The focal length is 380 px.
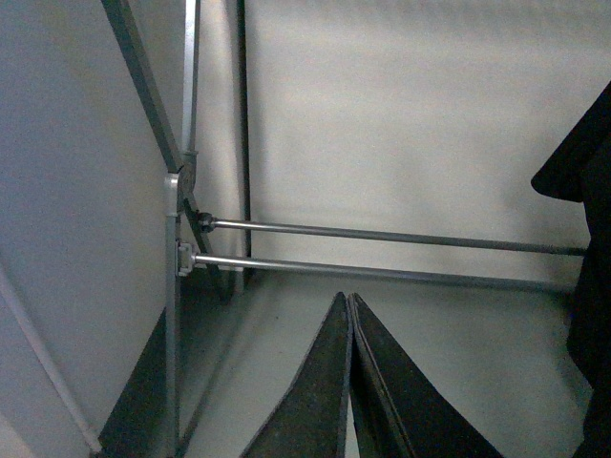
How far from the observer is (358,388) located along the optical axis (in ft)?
0.269

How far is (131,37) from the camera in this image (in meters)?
0.577

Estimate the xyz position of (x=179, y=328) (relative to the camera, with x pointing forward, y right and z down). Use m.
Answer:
(0.937, -0.311, 0.232)

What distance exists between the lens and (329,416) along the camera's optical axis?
0.210 ft

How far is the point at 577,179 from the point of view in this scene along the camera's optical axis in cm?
71.3

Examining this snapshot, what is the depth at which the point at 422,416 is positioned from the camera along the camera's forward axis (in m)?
0.062

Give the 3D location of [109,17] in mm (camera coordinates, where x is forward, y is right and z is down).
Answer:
(552, -286, -317)

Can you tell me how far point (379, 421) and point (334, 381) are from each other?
0.011 m

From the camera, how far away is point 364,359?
7.7 centimetres

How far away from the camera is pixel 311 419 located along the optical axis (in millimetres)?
62

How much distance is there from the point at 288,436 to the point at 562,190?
0.862m

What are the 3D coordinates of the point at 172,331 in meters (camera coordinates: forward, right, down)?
(0.920, -0.322, 0.235)

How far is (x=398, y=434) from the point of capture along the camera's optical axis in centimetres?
6.1

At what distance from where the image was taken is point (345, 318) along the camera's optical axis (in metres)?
0.087
